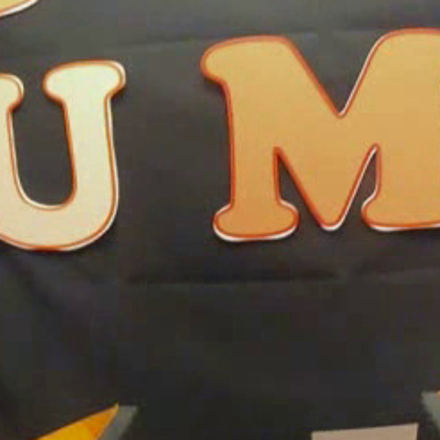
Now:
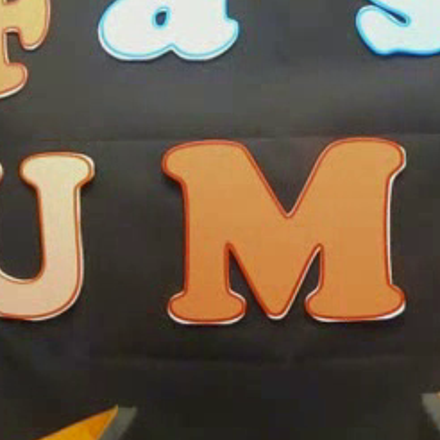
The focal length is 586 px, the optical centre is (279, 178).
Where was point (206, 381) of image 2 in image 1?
[258, 304]
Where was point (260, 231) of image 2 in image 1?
[311, 133]
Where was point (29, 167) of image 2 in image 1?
[53, 80]
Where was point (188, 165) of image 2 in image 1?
[229, 65]
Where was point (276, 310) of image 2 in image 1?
[331, 220]
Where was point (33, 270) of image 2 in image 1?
[63, 194]
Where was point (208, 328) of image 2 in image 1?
[258, 244]
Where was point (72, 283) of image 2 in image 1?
[106, 204]
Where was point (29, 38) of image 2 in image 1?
out of view
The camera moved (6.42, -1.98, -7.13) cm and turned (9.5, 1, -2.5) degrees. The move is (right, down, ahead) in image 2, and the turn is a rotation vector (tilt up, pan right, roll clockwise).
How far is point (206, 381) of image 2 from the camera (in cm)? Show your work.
Match in image 1: (258, 304)
Lens distortion: too large to triangulate
Depth ≈ 92.2 cm
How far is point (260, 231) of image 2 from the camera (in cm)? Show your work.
Match in image 1: (311, 133)
Lens distortion: too large to triangulate
Depth ≈ 93.9 cm
